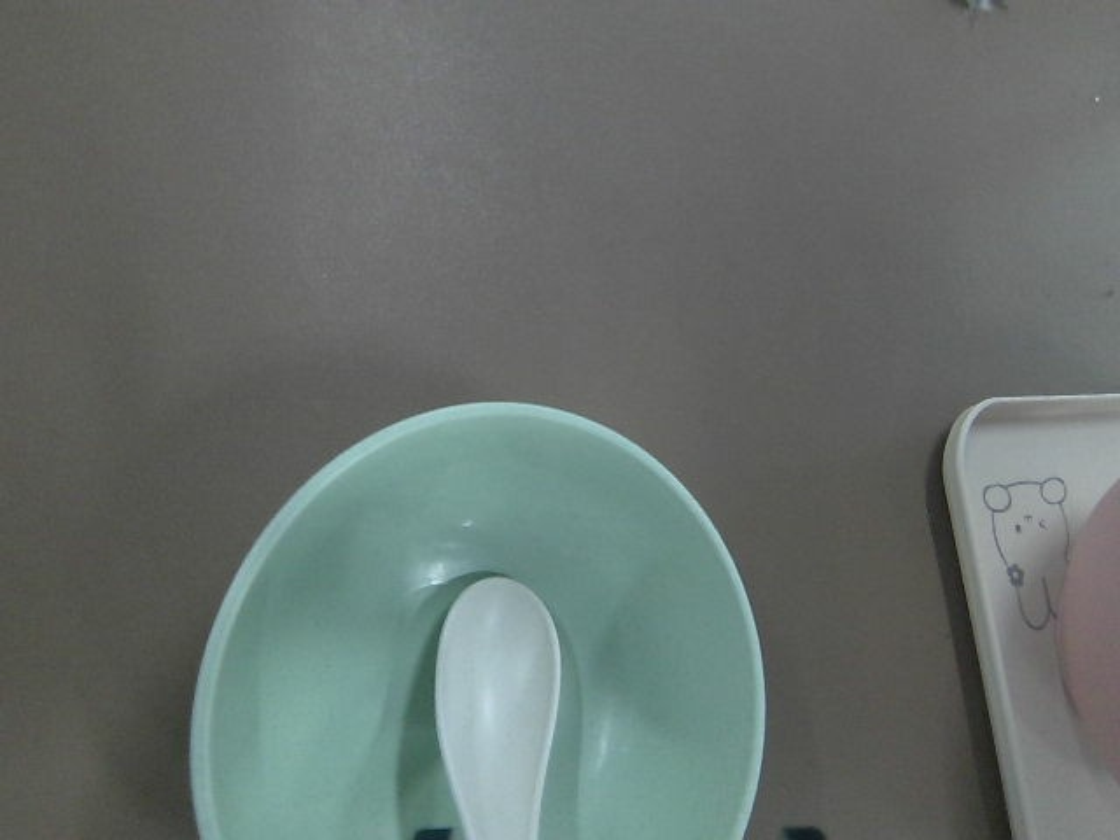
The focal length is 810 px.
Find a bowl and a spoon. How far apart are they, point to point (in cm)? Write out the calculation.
Bowl: at (312, 725), depth ≈ 19.0 cm
Spoon: at (499, 646), depth ≈ 22.4 cm
Offset across the image ≈ 4.2 cm
Depth offset = 22.4 - 19.0 = 3.4 cm
Distance = √(offset across the image² + depth offset²) = √(4.2² + 3.4²) = 5.4 cm
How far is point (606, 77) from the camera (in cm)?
29.6
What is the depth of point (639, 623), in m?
0.225
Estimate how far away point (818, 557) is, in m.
0.300
